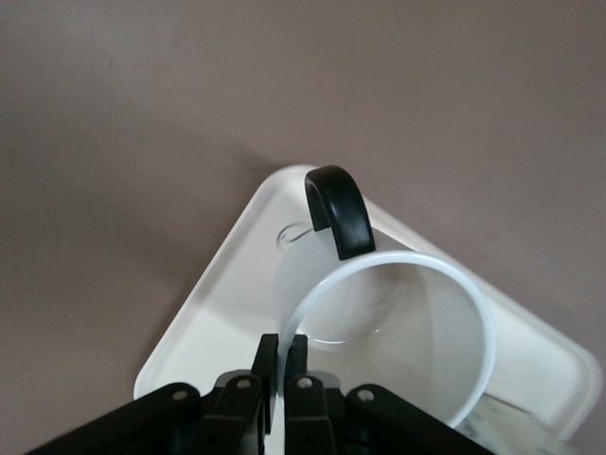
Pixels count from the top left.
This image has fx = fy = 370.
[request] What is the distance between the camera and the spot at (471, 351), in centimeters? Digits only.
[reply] 17
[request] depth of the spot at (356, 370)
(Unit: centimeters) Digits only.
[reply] 21
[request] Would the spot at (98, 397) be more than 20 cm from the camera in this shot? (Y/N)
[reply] Y.
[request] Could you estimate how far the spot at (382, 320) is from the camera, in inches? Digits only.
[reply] 9
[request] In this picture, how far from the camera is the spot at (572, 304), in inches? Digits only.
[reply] 11
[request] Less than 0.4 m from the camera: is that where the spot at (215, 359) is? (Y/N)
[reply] Y.
